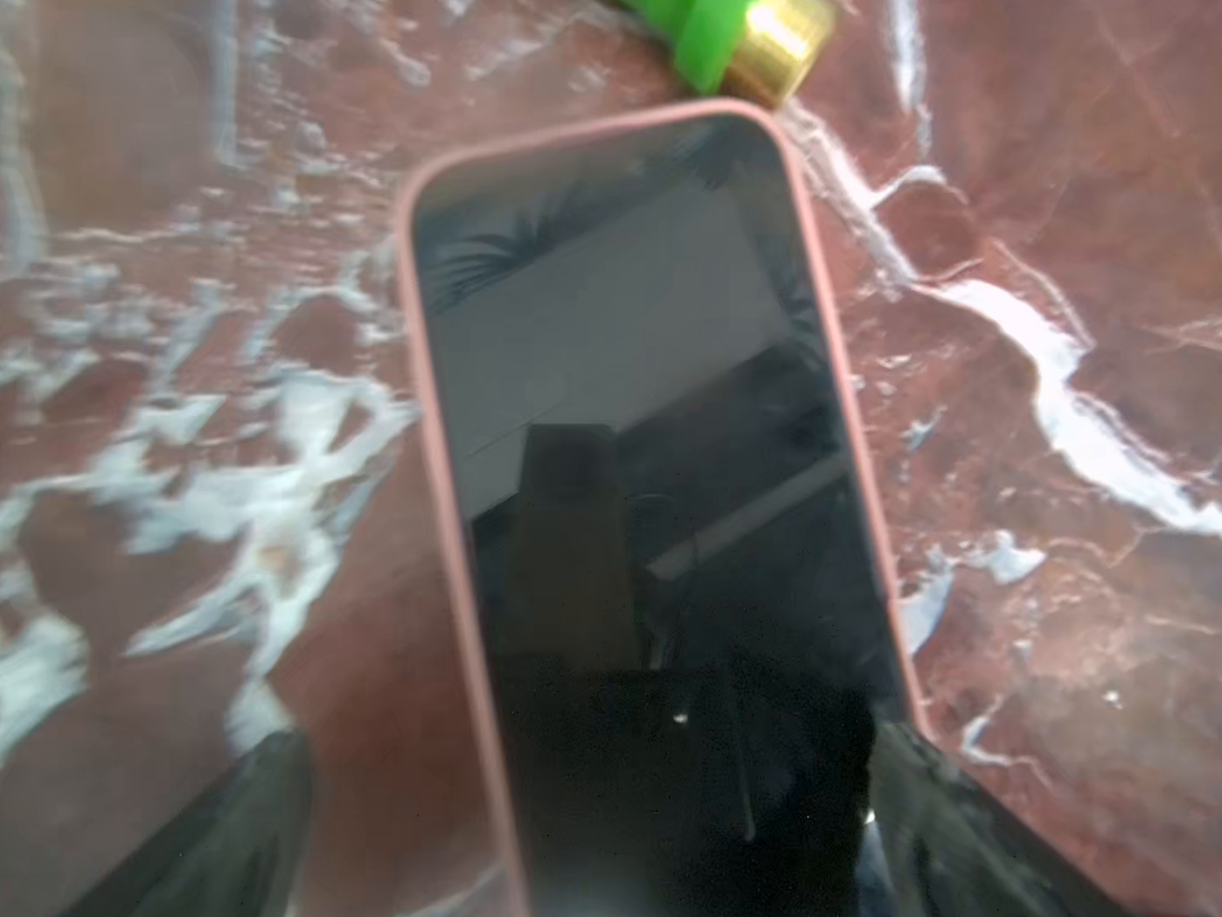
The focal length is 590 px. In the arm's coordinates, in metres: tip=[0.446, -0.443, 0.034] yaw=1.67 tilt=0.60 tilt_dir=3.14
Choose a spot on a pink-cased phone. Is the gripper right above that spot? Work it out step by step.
Pink-cased phone: pixel (475, 679)
Spot straight below the gripper: (586, 737)
Offset right in the image ≈ -0.019 m
Offset up in the image ≈ 0.008 m
Image right, in the arm's axes = (cos(yaw), sin(yaw)) = (cos(1.67), sin(1.67)) = (-0.099, 0.995)
Image up, in the arm's axes = (-sin(yaw), cos(yaw)) = (-0.995, -0.099)
Move = offset right * image right + offset up * image up = -0.019 * (-0.099, 0.995) + 0.008 * (-0.995, -0.099) = (-0.006, -0.020) m
Goal = tip + move = (0.446, -0.443) + (-0.006, -0.020) = (0.440, -0.463) m
Distance to move = sqrt((-0.006)^2 + (-0.020)^2) = 0.021 m
Lined up (within 0.02 m)? 0.021 >= 0.02, so no
